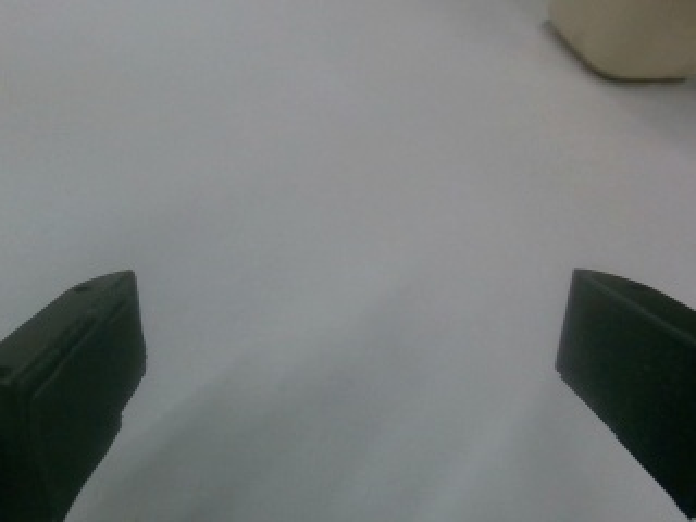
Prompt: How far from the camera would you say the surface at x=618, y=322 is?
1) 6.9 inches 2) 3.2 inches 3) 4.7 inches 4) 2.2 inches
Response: 2)

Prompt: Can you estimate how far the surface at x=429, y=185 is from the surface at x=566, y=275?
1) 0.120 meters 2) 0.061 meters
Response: 2)

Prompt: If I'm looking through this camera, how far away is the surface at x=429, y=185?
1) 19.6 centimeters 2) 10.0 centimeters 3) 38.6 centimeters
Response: 1)

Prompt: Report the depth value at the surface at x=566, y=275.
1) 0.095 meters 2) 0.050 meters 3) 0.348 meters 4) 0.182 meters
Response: 4)

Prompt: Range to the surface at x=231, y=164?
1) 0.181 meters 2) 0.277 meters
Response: 1)

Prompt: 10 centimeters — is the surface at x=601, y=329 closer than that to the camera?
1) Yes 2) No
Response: 1)

